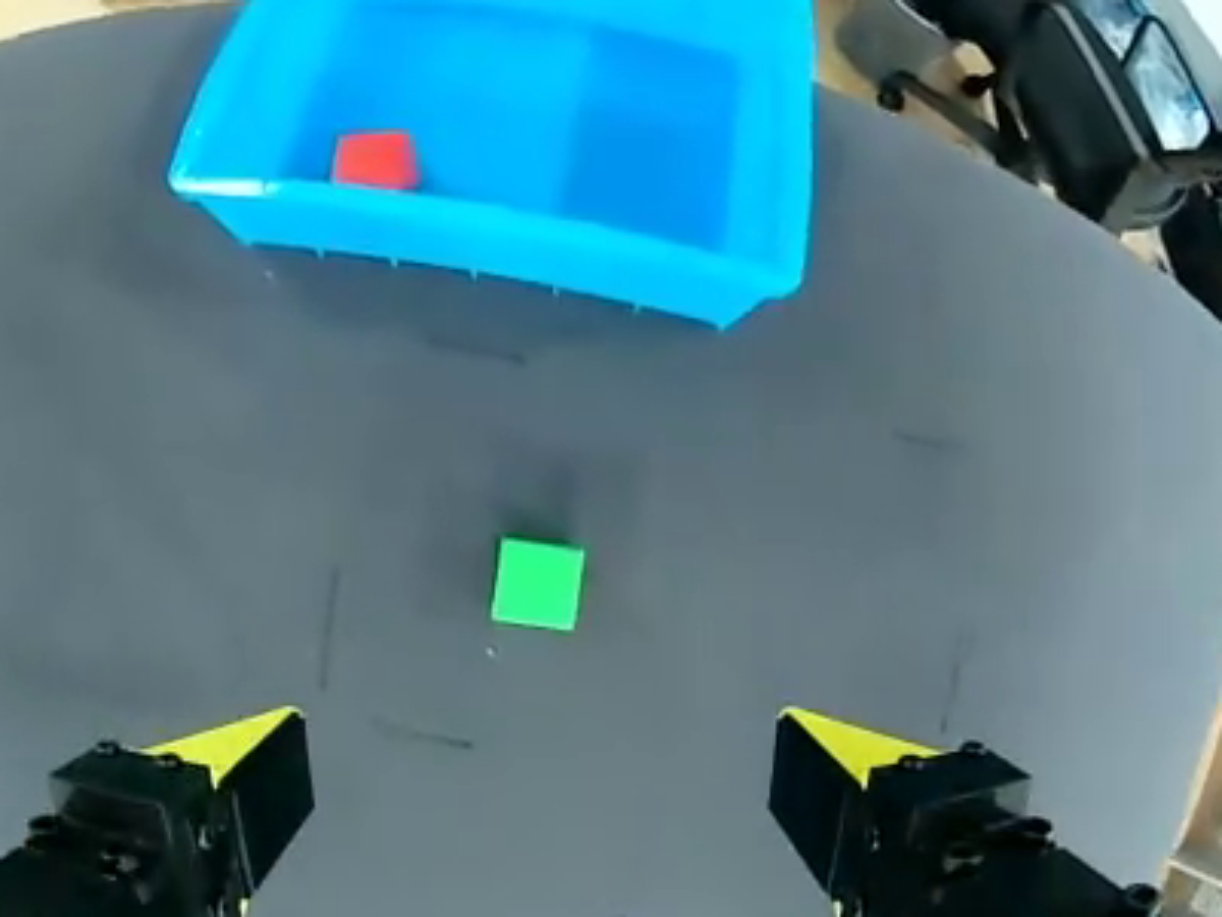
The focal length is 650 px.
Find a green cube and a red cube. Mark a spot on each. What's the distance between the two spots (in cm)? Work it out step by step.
Green cube: pixel (536, 582), depth: about 22.6 cm
Red cube: pixel (377, 160), depth: about 22.1 cm
Gap across the image: about 17.3 cm
Depth gap = 22.6 - 22.1 = 0.5 cm
Distance = sqrt(gap across the image^2 + depth gap^2) = sqrt(17.3^2 + 0.5^2) = 17.3 cm
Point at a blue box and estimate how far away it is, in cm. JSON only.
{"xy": [548, 246], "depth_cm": 20.6}
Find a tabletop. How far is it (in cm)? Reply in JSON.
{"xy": [90, 456], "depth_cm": 23.6}
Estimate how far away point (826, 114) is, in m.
0.271
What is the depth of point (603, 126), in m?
0.258
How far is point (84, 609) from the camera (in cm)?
23.4
